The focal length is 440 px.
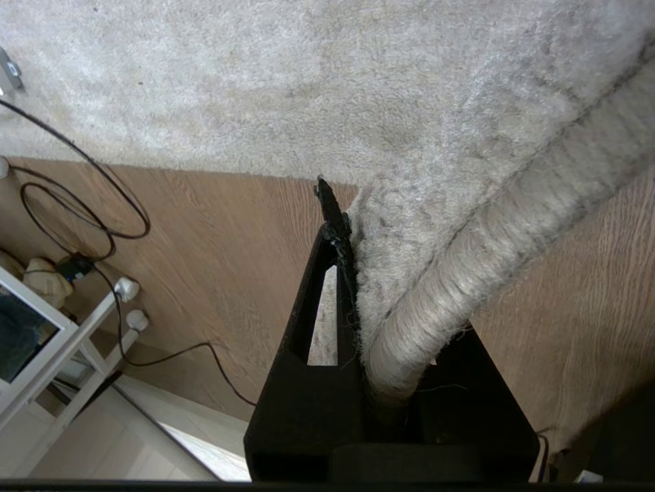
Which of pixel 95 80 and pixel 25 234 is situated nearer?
pixel 95 80

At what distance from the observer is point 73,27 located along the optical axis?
511 mm

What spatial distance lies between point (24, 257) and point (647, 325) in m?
1.384

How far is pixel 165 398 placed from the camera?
170.7 centimetres

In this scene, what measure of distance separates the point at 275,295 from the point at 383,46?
0.502 metres

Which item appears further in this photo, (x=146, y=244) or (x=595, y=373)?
(x=146, y=244)

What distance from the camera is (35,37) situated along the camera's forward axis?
1.805 ft

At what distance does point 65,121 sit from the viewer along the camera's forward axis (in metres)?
0.653

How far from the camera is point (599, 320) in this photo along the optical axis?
1.691 ft

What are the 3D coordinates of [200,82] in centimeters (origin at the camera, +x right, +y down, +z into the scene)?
(-14.0, -17.9, 49.2)

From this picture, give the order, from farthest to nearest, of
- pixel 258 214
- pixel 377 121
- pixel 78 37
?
pixel 258 214 → pixel 78 37 → pixel 377 121

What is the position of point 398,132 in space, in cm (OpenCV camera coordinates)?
(7.0, -11.0, 43.6)

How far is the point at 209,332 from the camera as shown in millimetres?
1044

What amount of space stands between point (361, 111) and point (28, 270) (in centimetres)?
110.4

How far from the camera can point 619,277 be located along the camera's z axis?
461mm

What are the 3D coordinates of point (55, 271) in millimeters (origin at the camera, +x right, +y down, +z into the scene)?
(-691, 66, 1126)

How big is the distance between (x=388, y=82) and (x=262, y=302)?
52.6 cm

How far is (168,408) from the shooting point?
5.849ft

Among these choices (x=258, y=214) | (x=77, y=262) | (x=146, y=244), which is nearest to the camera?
(x=258, y=214)

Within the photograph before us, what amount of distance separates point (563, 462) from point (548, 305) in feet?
1.314

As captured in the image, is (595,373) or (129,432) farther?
(129,432)

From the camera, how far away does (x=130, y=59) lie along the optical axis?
51.1cm

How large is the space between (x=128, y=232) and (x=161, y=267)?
9.9 cm
